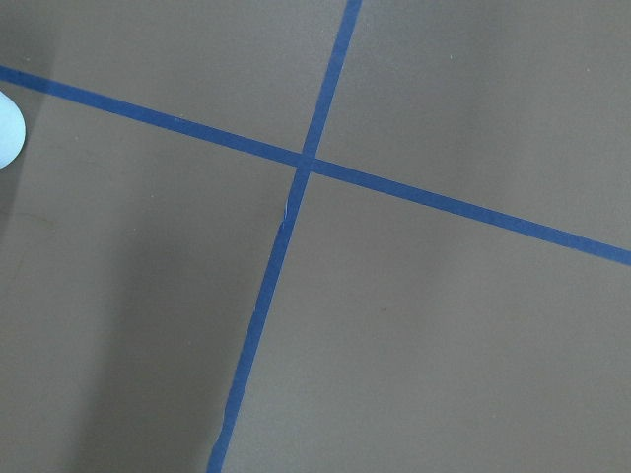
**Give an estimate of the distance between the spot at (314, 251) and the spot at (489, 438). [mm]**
Roughly 184 mm.

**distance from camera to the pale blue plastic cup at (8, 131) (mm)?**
Roughly 300 mm.

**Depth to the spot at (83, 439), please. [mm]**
Roughly 315 mm.

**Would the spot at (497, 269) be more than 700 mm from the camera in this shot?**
No.

